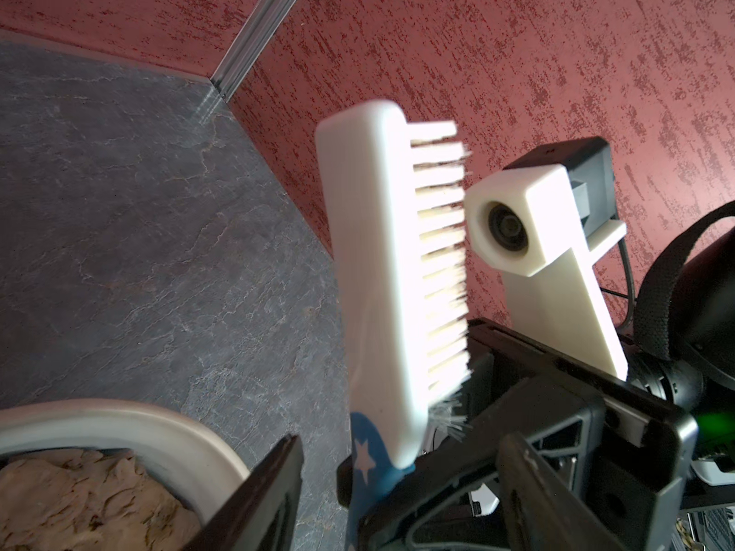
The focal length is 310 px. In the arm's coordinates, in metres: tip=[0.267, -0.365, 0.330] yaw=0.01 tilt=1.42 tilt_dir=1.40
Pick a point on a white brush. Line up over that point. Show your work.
White brush: pixel (393, 175)
Where the gripper would land: (401, 448)
Gap right in the image ≈ -0.054 m
Gap up in the image ≈ 0.030 m
Image right, in the arm's axes = (cos(yaw), sin(yaw)) = (cos(0.01), sin(0.01)) = (1.000, 0.010)
Image up, in the arm's axes = (-sin(yaw), cos(yaw)) = (-0.010, 1.000)
Move = gap right × image right + gap up × image up = -0.054 × (1.000, 0.010) + 0.030 × (-0.010, 1.000) = (-0.054, 0.029) m
New position = tip + move = (0.267, -0.365) + (-0.054, 0.029) = (0.213, -0.336) m
Length of the move = √((-0.054)² + 0.029²) = 0.061 m
Lined up before moving (within 0.02 m)? 0.061 ≥ 0.02, so no
